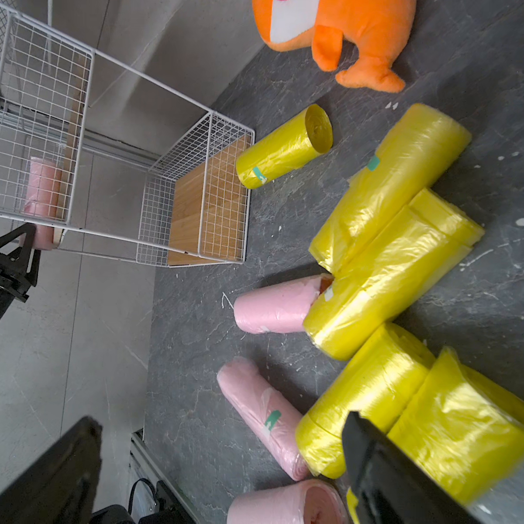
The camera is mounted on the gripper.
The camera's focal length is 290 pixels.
can u tell if the outermost pink roll located at x=270, y=415 is left or right of gripper Right.
remaining fingertip advance to the outermost pink roll located at x=270, y=415 (centimetres)? 14.7 cm.
